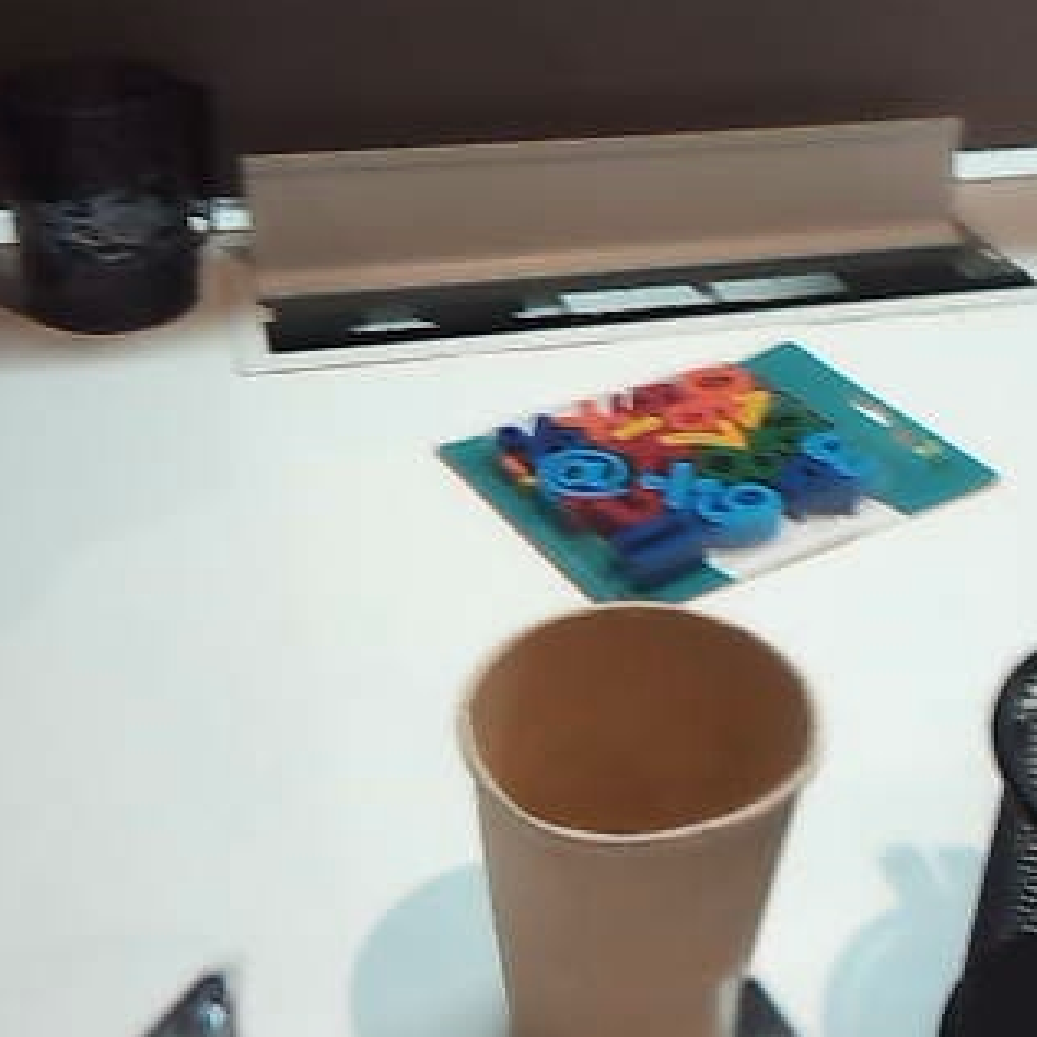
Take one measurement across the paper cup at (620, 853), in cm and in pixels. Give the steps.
True size: about 6.2 cm
Opposite edges: (479, 809), (764, 898)
Apparent size = sqrt((764 - 479)^2 + (898 - 809)^2) = 299 px
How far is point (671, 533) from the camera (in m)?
0.511
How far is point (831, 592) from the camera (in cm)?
50.5
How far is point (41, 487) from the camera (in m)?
0.538
